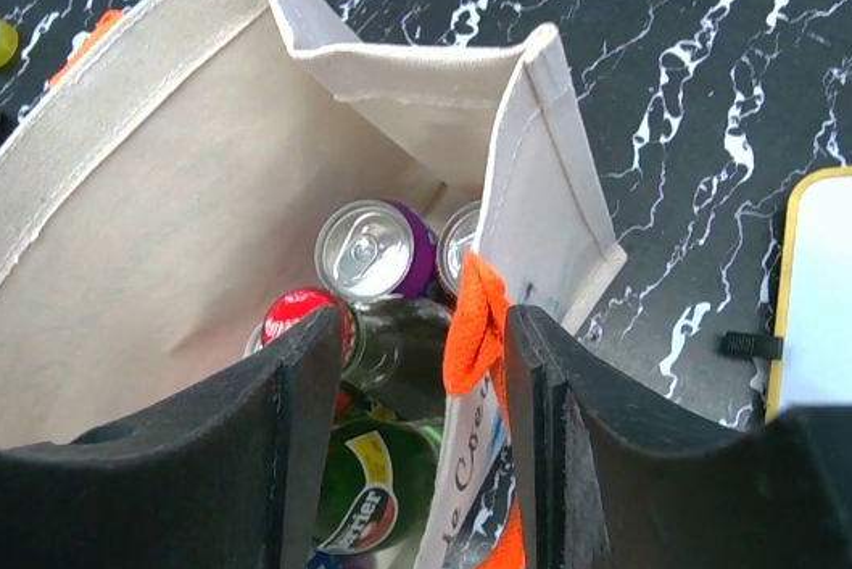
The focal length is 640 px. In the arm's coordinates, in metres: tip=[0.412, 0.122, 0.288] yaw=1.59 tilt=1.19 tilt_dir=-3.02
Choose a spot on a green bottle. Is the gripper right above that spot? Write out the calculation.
Green bottle: at (380, 465)
Spot straight below the gripper: (536, 394)
Gap right in the picture ≈ -0.065 m
Gap up in the picture ≈ -0.039 m
Picture right, in the arm's axes = (cos(yaw), sin(yaw)) = (cos(1.59), sin(1.59)) = (-0.019, 1.000)
Picture up, in the arm's axes = (-sin(yaw), cos(yaw)) = (-1.000, -0.019)
Move = gap right × picture right + gap up × picture up = -0.065 × (-0.019, 1.000) + (-0.039) × (-1.000, -0.019) = (0.040, -0.064) m
Goal = tip + move = (0.412, 0.122) + (0.040, -0.064) = (0.452, 0.058) m
Length of the move = √(0.040² + (-0.064)²) = 0.075 m
Lined up (within 0.02 m)? 0.075 ≥ 0.02, so no
